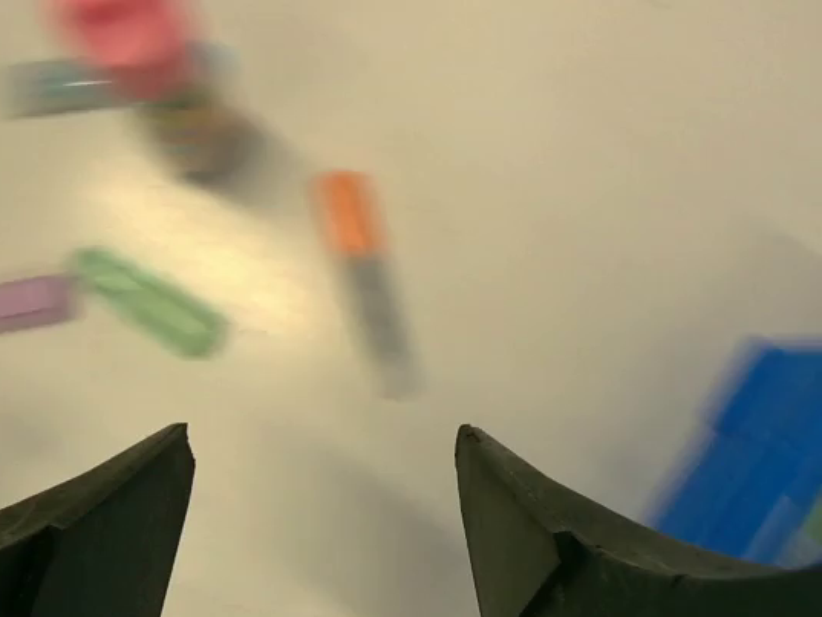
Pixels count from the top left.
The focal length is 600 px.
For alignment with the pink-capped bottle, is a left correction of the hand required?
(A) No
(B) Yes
B
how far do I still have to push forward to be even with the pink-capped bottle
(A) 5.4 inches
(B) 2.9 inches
A
